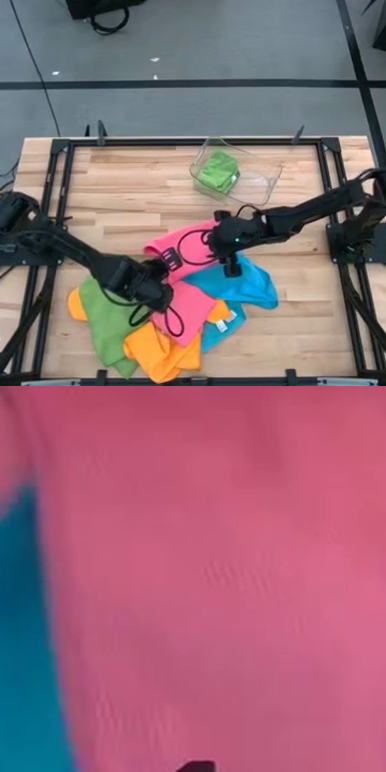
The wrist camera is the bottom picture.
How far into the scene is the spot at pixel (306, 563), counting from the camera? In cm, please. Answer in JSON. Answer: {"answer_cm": 17.5}
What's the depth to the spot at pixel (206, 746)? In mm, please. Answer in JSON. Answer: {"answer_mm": 151}
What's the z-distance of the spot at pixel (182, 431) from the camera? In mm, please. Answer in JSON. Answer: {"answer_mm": 189}
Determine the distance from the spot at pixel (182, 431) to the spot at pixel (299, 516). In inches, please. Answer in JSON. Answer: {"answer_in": 1.4}
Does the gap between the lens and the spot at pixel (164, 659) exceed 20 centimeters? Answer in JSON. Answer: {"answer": false}
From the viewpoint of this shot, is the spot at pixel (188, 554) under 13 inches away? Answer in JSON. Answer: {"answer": true}
